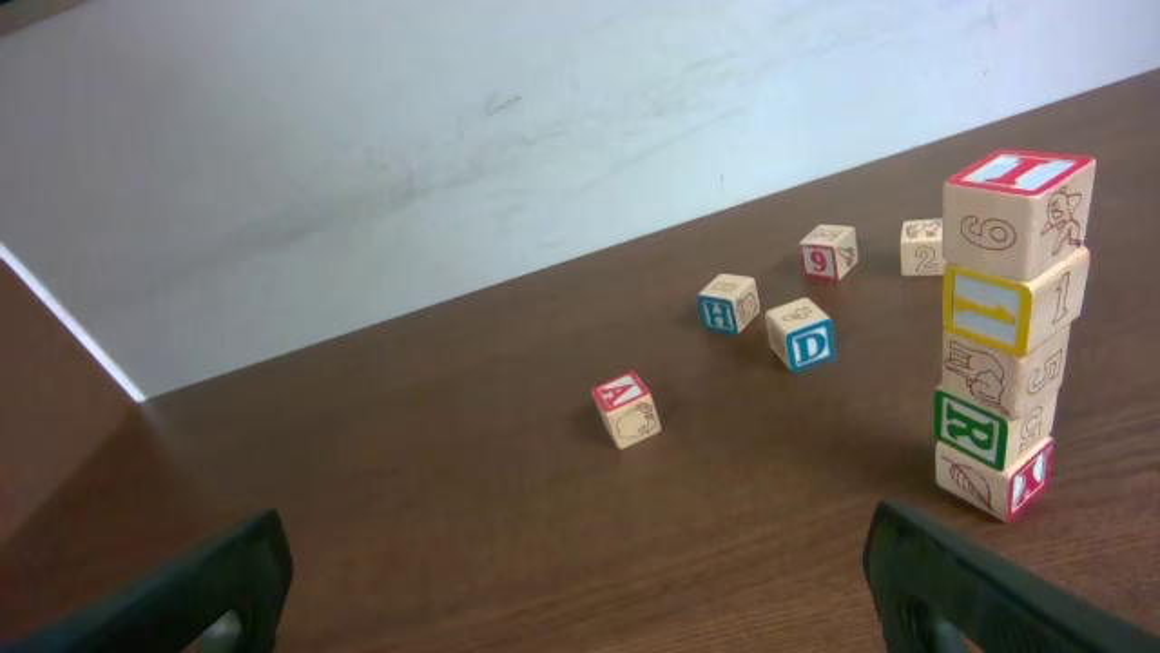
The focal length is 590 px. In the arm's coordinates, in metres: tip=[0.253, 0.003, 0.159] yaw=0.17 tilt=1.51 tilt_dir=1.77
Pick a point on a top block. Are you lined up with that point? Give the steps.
Top block: pixel (1017, 200)
Spot straight below the gripper: below the picture
Offset right in the picture ≈ 0.134 m
Offset up in the picture ≈ 0.109 m
Picture right, in the arm's axes = (cos(yaw), sin(yaw)) = (cos(0.17), sin(0.17)) = (0.986, 0.169)
Picture up, in the arm's axes = (-sin(yaw), cos(yaw)) = (-0.169, 0.986)
Move = offset right × picture right + offset up × picture up = 0.134 × (0.986, 0.169) + 0.109 × (-0.169, 0.986) = (0.114, 0.130) m
Target = tip + move = (0.253, 0.003) + (0.114, 0.130) = (0.367, 0.133) m
Length of the move = √(0.114² + 0.130²) = 0.173 m
Lined up (within 0.02 m)? 0.173 ≥ 0.02, so no
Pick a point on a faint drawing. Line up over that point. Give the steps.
Faint drawing: pixel (988, 234)
Spot straight below the gripper: below the picture
Offset right in the picture ≈ 0.129 m
Offset up in the picture ≈ 0.116 m
Picture right, in the arm's axes = (cos(yaw), sin(yaw)) = (cos(0.17), sin(0.17)) = (0.986, 0.169)
Picture up, in the arm's axes = (-sin(yaw), cos(yaw)) = (-0.169, 0.986)
Move = offset right × picture right + offset up × picture up = 0.129 × (0.986, 0.169) + 0.116 × (-0.169, 0.986) = (0.108, 0.136) m
Target = tip + move = (0.253, 0.003) + (0.108, 0.136) = (0.361, 0.139) m
Length of the move = √(0.108² + 0.136²) = 0.174 m
Lined up already (within 0.02 m)? 0.174 ≥ 0.02, so no
